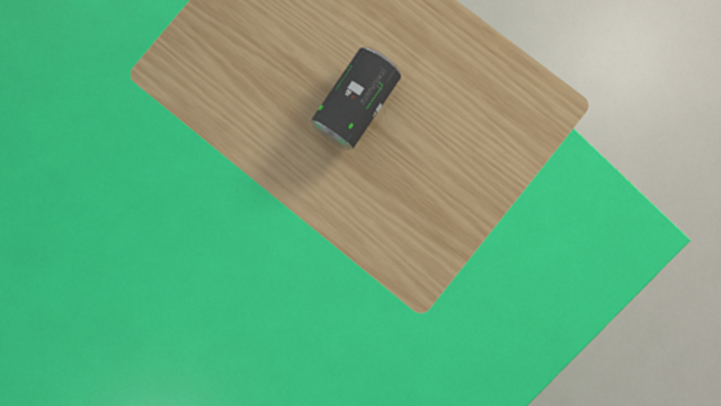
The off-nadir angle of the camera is 6 degrees.
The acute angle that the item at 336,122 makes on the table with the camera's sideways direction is 56 degrees.
